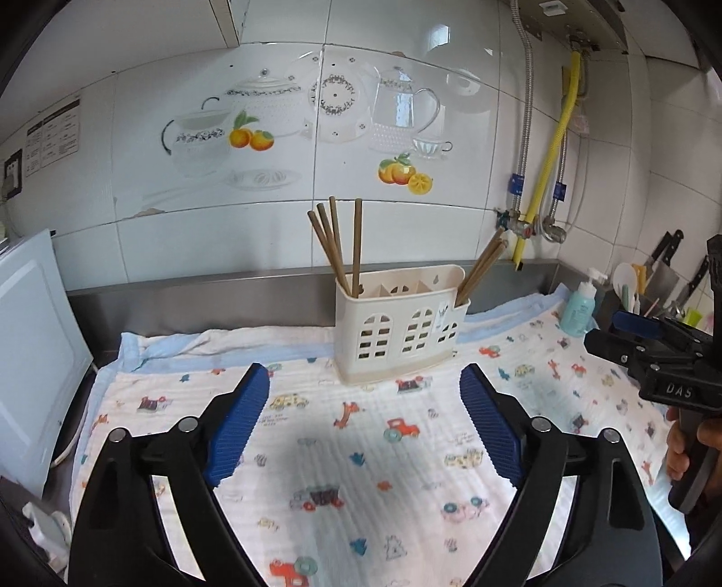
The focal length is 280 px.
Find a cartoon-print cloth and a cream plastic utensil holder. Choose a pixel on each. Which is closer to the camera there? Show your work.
Cartoon-print cloth: pixel (374, 486), depth ≈ 24.1 cm
Cream plastic utensil holder: pixel (400, 328), depth ≈ 34.7 cm
Compare the depths: 24.1 < 34.7
Answer: cartoon-print cloth
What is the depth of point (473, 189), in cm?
46.8
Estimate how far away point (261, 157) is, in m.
0.34
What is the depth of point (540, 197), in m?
0.49
